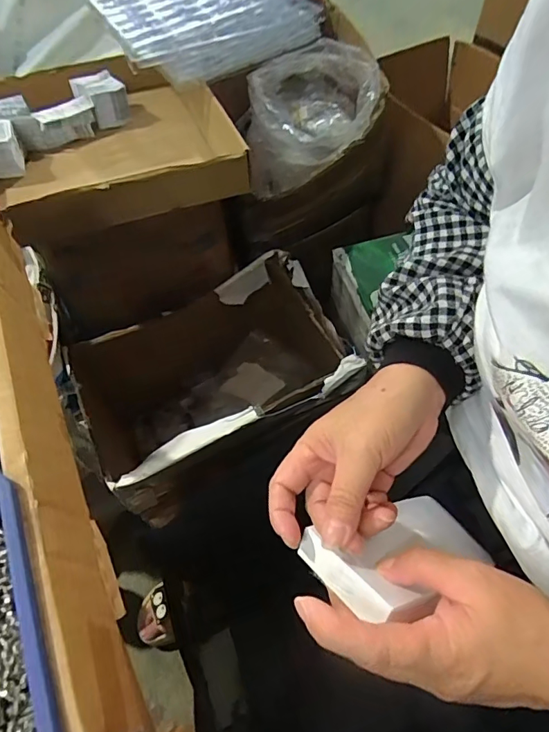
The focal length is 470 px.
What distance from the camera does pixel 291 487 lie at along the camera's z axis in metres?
0.30

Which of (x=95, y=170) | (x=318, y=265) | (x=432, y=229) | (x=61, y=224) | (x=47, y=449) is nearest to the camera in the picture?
(x=47, y=449)

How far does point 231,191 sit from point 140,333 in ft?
1.05

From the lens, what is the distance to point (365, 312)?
806 mm

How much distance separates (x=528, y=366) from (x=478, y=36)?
2.06 metres

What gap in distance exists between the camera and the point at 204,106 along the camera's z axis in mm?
705

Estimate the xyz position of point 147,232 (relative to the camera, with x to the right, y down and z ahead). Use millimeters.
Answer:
(-197, -206, 719)

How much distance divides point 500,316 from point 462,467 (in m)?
0.16

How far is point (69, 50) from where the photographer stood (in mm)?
1130

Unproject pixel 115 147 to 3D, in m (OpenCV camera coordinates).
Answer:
(-0.245, -0.337, 0.719)

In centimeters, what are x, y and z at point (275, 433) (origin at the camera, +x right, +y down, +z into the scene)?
(0.1, 11.4, 78.5)

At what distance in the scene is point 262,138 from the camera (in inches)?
30.98

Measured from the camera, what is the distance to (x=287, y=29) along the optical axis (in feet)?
2.34

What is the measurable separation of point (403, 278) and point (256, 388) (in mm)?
615

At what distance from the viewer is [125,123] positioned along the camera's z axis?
0.76 meters

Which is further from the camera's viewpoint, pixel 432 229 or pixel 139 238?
pixel 139 238

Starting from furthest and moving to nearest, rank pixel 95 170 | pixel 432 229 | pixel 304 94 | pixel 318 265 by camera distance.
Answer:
1. pixel 318 265
2. pixel 304 94
3. pixel 95 170
4. pixel 432 229

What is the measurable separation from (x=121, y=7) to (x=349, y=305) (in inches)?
23.32

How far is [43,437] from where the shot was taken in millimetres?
248

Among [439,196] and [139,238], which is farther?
[139,238]

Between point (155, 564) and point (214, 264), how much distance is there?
56.8 centimetres

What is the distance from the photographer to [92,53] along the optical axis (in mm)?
1155
